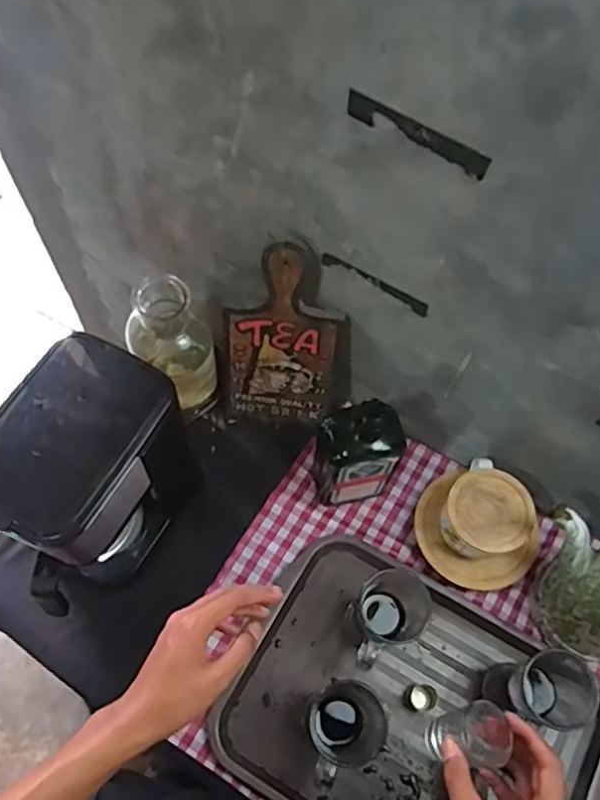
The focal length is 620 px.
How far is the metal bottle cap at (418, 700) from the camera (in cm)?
73.4
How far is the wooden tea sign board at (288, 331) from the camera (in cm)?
74.6
